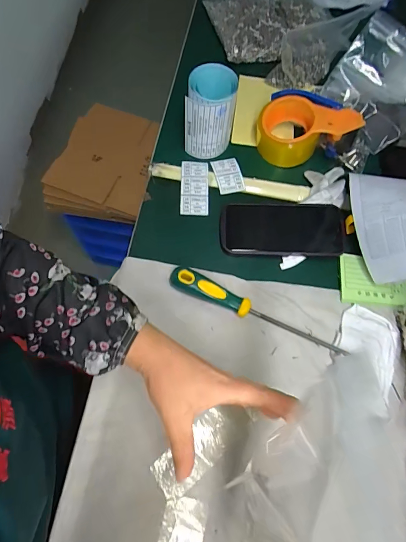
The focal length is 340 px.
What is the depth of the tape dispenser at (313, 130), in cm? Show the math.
Edge pixels: (264, 160), (348, 108)
Real size parallel to the image plane ≈ 15.3 cm
Apparent size = √((348 - 264)² + (160 - 108)²) = 99 px
Depth = focal length · real size / apparent size = 340 · 15.3 / 99 = 52.5 cm
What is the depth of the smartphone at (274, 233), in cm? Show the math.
Edge pixels: (219, 230), (344, 230)
Real size parallel to the image plane ≈ 17.6 cm
Apparent size = 344 - 219 = 125 px
Depth = focal length · real size / apparent size = 340 · 17.6 / 125 = 47.9 cm
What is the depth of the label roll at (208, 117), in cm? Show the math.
Edge pixels: (213, 62), (201, 160)
Real size parallel to the image plane ≈ 14.5 cm
Apparent size = √((213 - 201)² + (160 - 62)²) = 99 px
Depth = focal length · real size / apparent size = 340 · 14.5 / 99 = 49.8 cm
